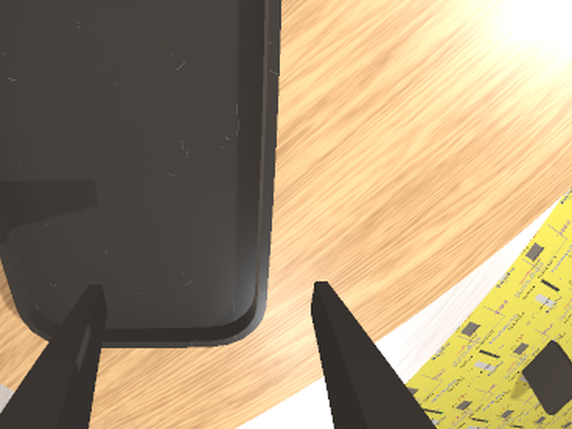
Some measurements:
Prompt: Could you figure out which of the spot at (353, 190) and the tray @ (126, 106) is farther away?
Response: the spot at (353, 190)

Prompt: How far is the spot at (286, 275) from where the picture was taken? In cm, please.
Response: about 21.6 centimetres

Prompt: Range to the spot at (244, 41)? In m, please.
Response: about 0.158 metres

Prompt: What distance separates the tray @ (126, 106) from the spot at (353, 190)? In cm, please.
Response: about 10.0 centimetres

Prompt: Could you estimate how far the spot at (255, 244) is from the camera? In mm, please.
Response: about 201 millimetres

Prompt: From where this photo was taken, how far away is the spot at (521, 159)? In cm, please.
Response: about 20.7 centimetres

